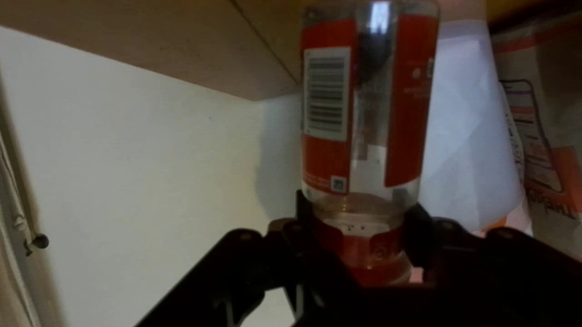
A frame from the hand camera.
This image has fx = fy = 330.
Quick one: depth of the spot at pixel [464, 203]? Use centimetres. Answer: 26.1 centimetres
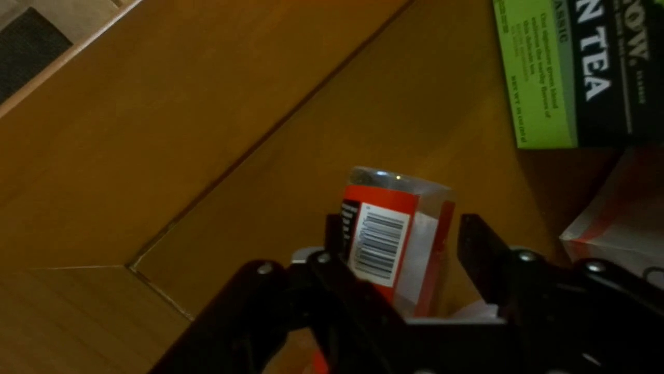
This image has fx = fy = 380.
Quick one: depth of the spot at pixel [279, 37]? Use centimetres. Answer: 19.2 centimetres
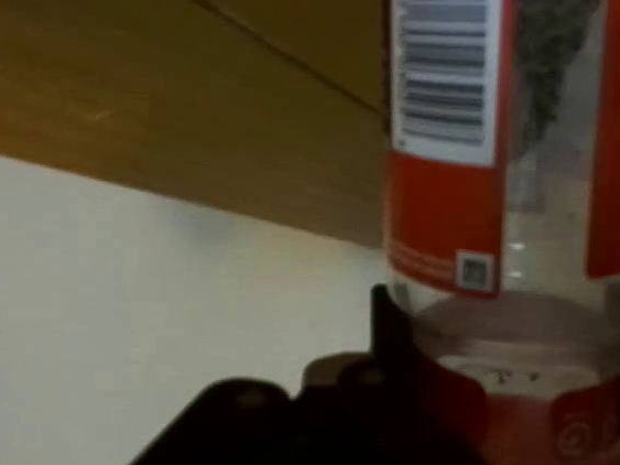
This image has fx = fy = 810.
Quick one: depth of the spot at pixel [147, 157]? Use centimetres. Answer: 28.7 centimetres
